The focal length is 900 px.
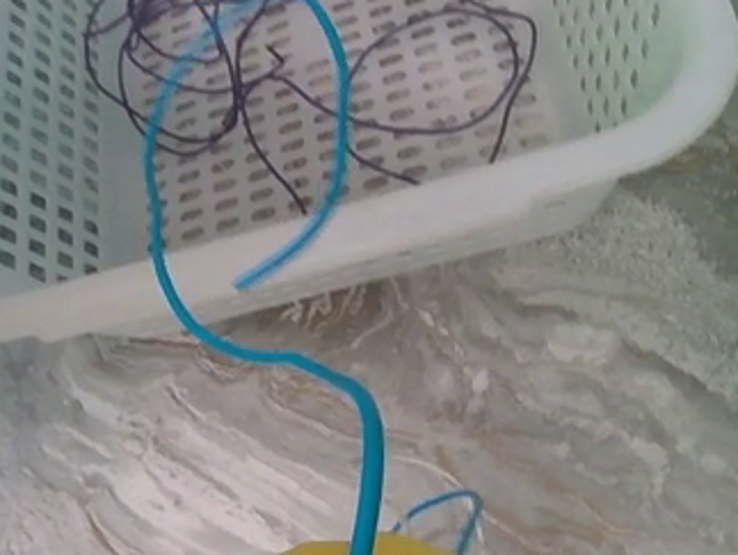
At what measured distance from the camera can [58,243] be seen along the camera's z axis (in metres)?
0.340

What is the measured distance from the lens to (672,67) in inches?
9.34

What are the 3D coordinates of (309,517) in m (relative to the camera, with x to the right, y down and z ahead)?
(-0.021, 0.083, 0.312)

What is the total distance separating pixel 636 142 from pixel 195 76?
239 millimetres

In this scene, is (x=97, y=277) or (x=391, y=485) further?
(x=391, y=485)

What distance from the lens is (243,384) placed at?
0.339 metres

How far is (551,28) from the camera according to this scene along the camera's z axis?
0.351m

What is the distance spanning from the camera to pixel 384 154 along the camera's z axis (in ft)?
1.169

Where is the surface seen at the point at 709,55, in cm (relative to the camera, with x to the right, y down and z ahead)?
(8.5, -5.5, 22.2)

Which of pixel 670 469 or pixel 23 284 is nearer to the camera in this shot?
pixel 670 469

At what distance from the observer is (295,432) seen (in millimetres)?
326

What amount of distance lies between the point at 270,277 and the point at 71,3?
0.239m

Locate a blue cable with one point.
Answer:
(369, 485)

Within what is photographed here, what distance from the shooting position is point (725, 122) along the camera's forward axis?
0.330 m

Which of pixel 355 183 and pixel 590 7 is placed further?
pixel 355 183

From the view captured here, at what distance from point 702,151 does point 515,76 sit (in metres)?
0.076

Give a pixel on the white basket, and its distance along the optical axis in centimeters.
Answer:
(684,39), 23.0 centimeters

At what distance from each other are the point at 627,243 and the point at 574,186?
4.31 inches

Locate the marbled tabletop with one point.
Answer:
(636, 382)

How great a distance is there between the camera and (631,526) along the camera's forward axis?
283 mm
